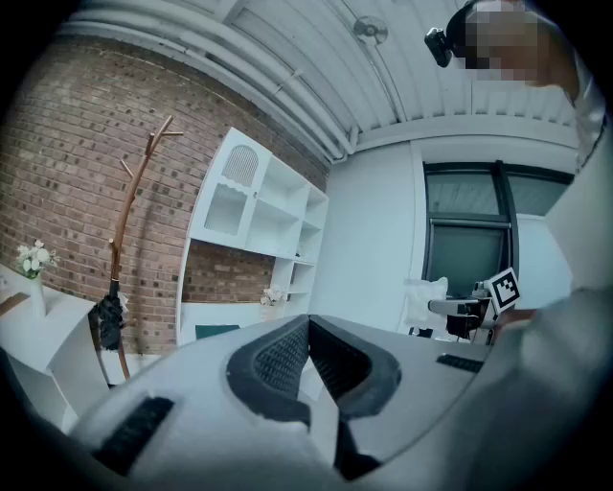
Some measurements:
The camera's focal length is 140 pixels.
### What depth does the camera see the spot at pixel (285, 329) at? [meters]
Roughly 0.084 m.

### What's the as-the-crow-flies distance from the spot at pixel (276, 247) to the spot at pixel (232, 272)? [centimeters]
Roughly 41.0 cm.

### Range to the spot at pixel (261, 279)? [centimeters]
Roughly 124.3 cm.

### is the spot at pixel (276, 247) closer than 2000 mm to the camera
Yes.

